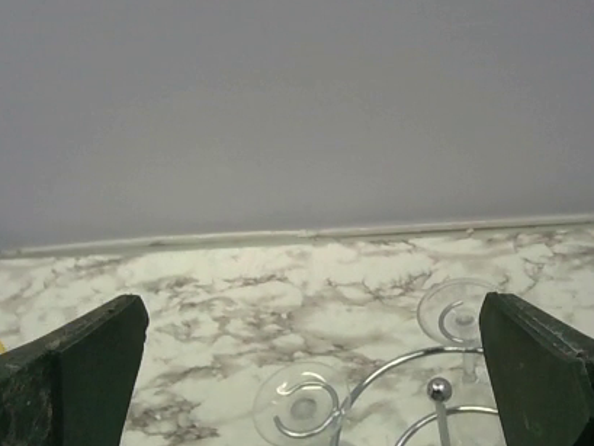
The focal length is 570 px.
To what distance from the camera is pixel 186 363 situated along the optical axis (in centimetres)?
76.4

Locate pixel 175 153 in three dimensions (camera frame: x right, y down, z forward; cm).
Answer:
(-18.2, -10.5, 87.8)

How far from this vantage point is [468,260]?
0.785 m

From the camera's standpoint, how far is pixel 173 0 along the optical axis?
71.8cm

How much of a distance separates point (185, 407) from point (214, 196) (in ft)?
1.124

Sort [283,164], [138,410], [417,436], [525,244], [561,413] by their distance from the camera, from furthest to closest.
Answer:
1. [283,164]
2. [525,244]
3. [138,410]
4. [417,436]
5. [561,413]

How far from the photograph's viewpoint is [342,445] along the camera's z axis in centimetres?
62.0

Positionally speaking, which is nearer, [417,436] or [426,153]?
[417,436]

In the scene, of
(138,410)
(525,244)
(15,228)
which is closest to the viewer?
(138,410)

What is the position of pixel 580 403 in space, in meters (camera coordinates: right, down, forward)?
(0.045, 0.029, 0.087)

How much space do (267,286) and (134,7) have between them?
1.349 feet

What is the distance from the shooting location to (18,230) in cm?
106.1

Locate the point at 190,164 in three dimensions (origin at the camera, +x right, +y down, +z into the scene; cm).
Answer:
(-16.0, -8.8, 88.8)

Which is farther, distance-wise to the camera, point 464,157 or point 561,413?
point 464,157

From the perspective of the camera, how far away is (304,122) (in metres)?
0.800

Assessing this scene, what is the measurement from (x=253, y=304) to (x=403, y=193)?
0.274 meters

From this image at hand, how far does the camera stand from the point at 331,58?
72.9 centimetres

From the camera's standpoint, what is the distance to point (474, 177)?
0.809 meters

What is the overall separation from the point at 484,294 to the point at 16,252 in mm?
829

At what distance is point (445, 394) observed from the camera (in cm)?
29.8

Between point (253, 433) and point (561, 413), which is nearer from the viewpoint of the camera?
point (561, 413)

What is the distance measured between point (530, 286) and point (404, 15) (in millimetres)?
376

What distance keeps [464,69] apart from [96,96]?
0.510 meters
